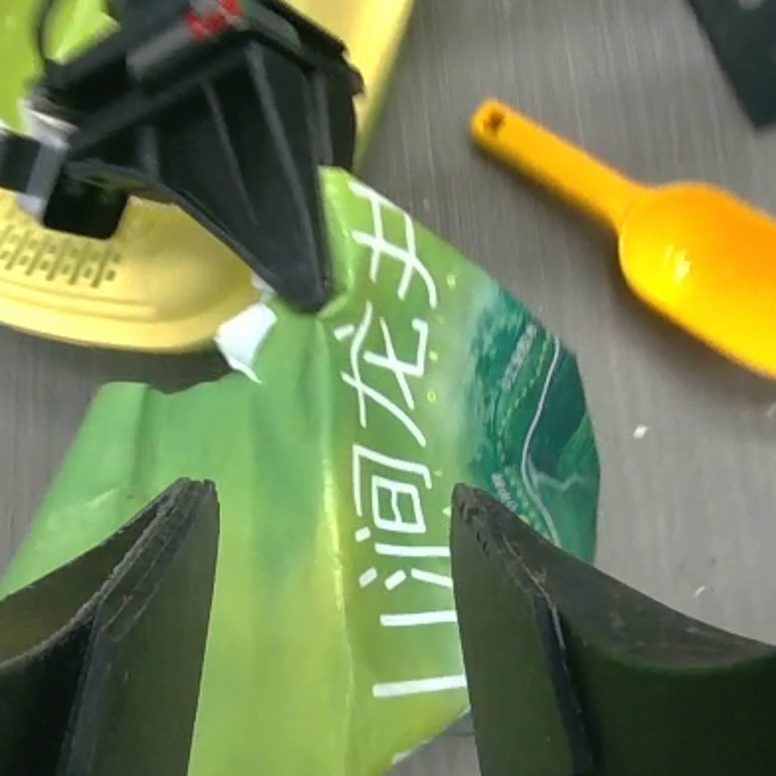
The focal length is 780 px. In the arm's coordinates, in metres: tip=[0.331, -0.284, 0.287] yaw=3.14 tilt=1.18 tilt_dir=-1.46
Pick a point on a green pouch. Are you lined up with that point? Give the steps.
Green pouch: at (424, 385)
Spot straight below the gripper: (413, 548)
Error right in the image ~ 0.003 m
Error up in the image ~ 0.055 m
Image right, in the arm's axes = (cos(yaw), sin(yaw)) = (cos(3.14), sin(3.14)) = (-1.000, 0.002)
Image up, in the arm's axes = (-sin(yaw), cos(yaw)) = (-0.002, -1.000)
Move = error right * image right + error up * image up = 0.003 * (-1.000, 0.002) + 0.055 * (-0.002, -1.000) = (-0.003, -0.055) m
Target = tip + move = (0.331, -0.284) + (-0.003, -0.055) = (0.328, -0.339) m
Distance to move = sqrt((-0.003)**2 + (-0.055)**2) = 0.055 m
Lined up (within 0.02 m)? 0.055 >= 0.02, so no
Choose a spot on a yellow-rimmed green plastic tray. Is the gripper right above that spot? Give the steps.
Yellow-rimmed green plastic tray: at (157, 286)
Spot straight below the gripper: (413, 548)
Error right in the image ~ -0.128 m
Error up in the image ~ 0.131 m
Image right, in the arm's axes = (cos(yaw), sin(yaw)) = (cos(3.14), sin(3.14)) = (-1.000, 0.002)
Image up, in the arm's axes = (-sin(yaw), cos(yaw)) = (-0.002, -1.000)
Move = error right * image right + error up * image up = -0.128 * (-1.000, 0.002) + 0.131 * (-0.002, -1.000) = (0.128, -0.131) m
Target = tip + move = (0.331, -0.284) + (0.128, -0.131) = (0.459, -0.415) m
Distance to move = sqrt(0.128**2 + (-0.131)**2) = 0.183 m
Lined up (within 0.02 m)? 0.183 >= 0.02, so no
